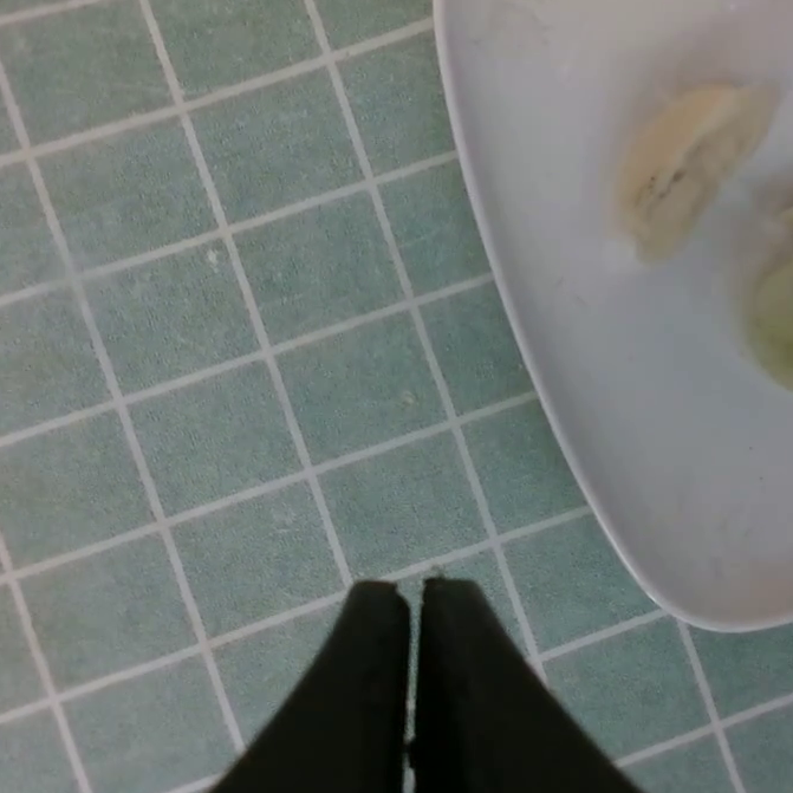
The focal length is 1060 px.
From one end to the other, the whitish dumpling at (702, 136) is roughly 5.2 centimeters.
Width-wise, the whitish dumpling at (702, 136) comes in at 2.9 centimeters.
Looking through the camera, the whitish dumpling at (702, 136) is about 31.4 centimeters away.
The actual distance between the plate at (781, 502) and the whitish dumpling at (702, 136) is close to 11.6 centimeters.
